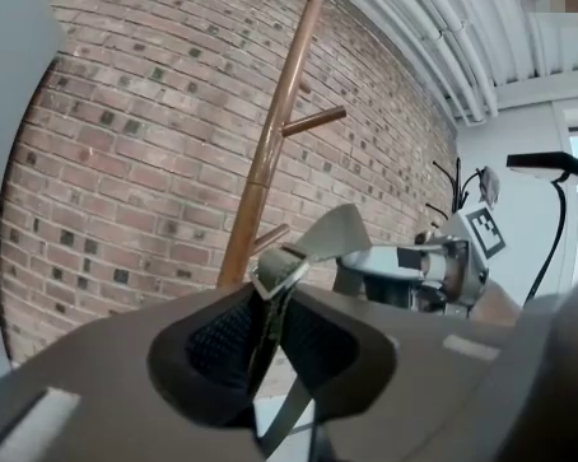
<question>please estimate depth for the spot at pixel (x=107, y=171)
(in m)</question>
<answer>Around 0.356 m.</answer>
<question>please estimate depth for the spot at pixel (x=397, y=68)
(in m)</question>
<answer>Around 0.886 m.</answer>
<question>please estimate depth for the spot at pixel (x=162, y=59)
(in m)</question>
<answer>Around 0.341 m.</answer>
